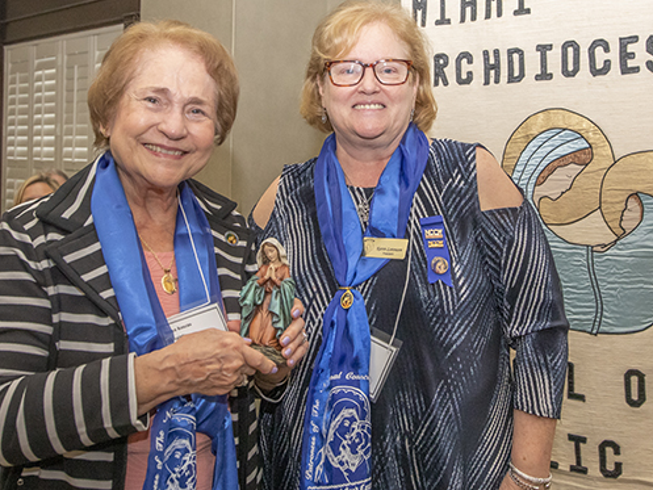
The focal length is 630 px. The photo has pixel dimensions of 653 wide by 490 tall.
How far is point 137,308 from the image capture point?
1.13 metres

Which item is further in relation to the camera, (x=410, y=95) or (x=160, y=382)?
(x=410, y=95)

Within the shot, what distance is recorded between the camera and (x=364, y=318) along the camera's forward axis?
53.1 inches

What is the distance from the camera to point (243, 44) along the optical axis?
3.15 meters

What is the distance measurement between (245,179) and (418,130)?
5.93 feet

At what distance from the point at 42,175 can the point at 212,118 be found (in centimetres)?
243

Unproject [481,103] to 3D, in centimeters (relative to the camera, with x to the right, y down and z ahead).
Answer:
(56, -51, 225)

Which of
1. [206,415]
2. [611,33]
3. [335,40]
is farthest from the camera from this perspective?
[611,33]

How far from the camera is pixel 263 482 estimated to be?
1.48 metres

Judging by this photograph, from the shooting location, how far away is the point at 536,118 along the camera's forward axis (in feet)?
7.04

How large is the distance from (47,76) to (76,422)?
573cm

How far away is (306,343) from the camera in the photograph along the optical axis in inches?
51.3

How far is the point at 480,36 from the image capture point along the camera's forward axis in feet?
7.30

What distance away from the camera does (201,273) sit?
4.21ft

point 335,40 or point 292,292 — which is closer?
point 292,292

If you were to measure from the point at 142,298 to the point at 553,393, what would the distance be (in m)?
0.88

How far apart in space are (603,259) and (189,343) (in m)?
1.54

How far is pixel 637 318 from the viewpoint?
6.51 feet

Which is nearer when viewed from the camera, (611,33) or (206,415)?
(206,415)

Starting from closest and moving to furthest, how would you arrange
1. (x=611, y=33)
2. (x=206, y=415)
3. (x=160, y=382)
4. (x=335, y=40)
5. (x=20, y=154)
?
1. (x=160, y=382)
2. (x=206, y=415)
3. (x=335, y=40)
4. (x=611, y=33)
5. (x=20, y=154)

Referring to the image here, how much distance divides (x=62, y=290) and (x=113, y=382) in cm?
21

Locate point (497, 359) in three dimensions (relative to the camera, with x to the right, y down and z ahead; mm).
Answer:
(385, 257, 1395)

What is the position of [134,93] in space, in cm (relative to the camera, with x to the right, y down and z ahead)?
(-37, -29, 122)
